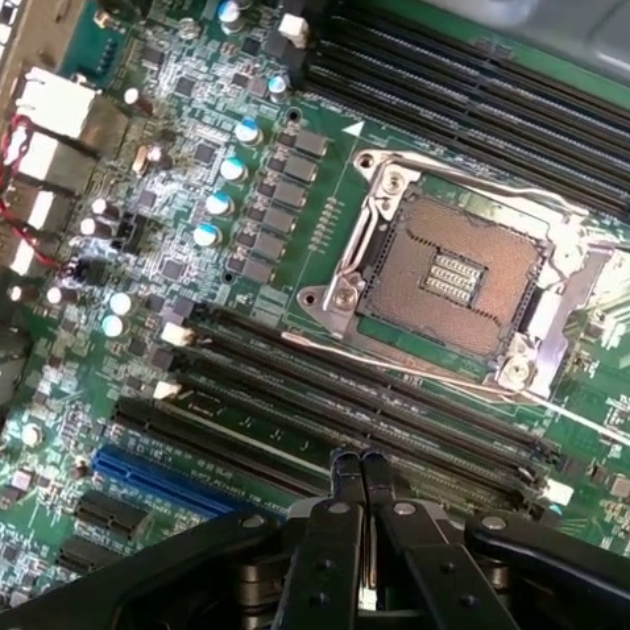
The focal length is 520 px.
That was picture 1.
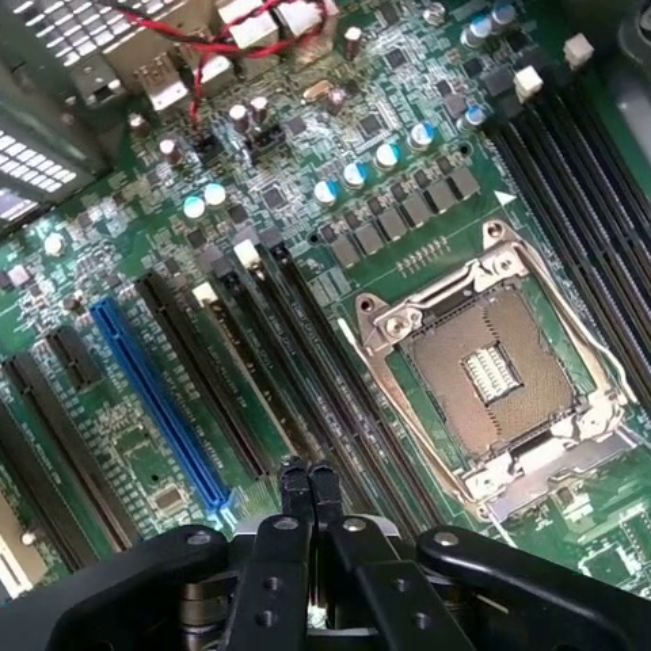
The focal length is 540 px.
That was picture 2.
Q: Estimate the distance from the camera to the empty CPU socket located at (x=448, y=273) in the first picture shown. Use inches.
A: Roughly 7.7 inches
